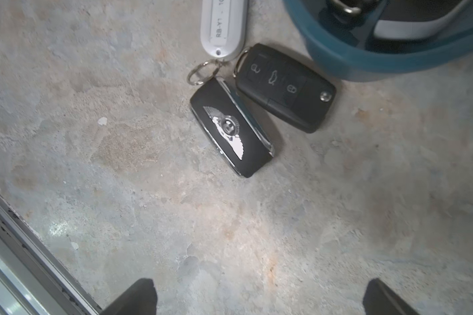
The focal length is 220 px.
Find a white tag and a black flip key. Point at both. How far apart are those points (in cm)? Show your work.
White tag: at (221, 5), depth: about 15.8 cm
Black flip key: at (292, 92), depth: about 14.5 cm
Offset across the image: about 7.7 cm
Depth offset = 15.8 - 14.5 = 1.3 cm
Distance = sqrt(offset across the image^2 + depth offset^2) = sqrt(7.7^2 + 1.3^2) = 7.8 cm
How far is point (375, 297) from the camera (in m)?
0.087
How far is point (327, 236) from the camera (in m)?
0.162
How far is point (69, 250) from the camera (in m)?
0.212
